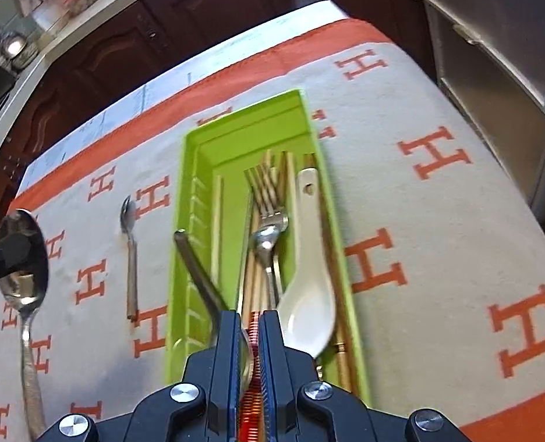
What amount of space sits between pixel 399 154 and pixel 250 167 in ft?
0.439

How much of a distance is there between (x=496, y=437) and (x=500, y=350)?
0.052 meters

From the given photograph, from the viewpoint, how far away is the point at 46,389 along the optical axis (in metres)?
0.283

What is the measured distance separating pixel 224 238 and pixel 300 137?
0.116 metres

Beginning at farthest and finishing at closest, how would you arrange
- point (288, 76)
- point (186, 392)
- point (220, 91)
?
point (220, 91) > point (288, 76) > point (186, 392)

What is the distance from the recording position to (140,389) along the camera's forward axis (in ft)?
0.811

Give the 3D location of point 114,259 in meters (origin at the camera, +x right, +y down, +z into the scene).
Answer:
(-0.160, 0.039, 0.338)

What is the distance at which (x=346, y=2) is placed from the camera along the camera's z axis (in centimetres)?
86.5

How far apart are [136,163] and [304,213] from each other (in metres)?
0.273

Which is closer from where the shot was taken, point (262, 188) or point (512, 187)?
point (512, 187)

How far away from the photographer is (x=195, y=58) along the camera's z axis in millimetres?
532

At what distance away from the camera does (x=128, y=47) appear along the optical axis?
2.933 ft

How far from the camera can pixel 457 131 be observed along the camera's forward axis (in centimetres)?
26.2

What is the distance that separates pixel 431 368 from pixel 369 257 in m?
0.086

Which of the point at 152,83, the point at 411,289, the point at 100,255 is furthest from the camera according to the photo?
the point at 152,83

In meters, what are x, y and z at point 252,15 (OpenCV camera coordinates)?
(-0.046, -0.575, 0.878)

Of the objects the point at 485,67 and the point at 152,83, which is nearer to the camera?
the point at 152,83

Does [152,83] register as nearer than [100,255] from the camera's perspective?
No

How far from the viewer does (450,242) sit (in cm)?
21.8

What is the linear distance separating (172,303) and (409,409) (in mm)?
162

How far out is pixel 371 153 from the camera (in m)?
0.284

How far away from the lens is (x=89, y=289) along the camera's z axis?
13.05 inches

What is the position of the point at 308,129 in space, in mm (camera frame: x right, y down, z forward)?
(33, -83, 318)
